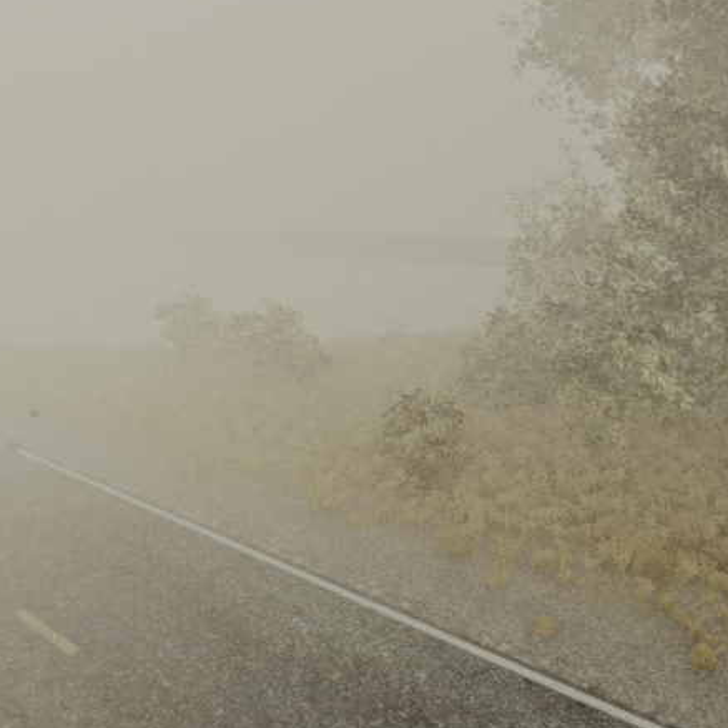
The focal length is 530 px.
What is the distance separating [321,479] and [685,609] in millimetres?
9222

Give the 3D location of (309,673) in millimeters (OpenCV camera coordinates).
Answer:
(-938, 5509, 9099)

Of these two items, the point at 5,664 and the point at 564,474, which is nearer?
the point at 5,664

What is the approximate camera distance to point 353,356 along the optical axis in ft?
77.7

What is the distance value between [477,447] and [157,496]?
9303 millimetres

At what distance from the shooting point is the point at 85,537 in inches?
547

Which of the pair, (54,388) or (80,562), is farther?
(54,388)

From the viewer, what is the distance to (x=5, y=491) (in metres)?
16.6

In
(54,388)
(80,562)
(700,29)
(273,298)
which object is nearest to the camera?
(700,29)

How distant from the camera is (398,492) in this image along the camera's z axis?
46.2ft

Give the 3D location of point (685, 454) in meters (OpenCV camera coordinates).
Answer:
(8.73, 2.44, 13.33)

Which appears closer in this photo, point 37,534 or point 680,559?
point 680,559

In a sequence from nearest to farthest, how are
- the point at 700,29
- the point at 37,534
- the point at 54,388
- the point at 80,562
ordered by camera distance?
the point at 700,29
the point at 80,562
the point at 37,534
the point at 54,388

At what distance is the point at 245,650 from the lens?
9801mm

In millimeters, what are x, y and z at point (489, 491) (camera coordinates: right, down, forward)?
(3364, 3392, 13569)

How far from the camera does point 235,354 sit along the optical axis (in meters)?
25.3

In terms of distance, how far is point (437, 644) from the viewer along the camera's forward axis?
9.28 metres

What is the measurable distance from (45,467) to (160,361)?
820 centimetres
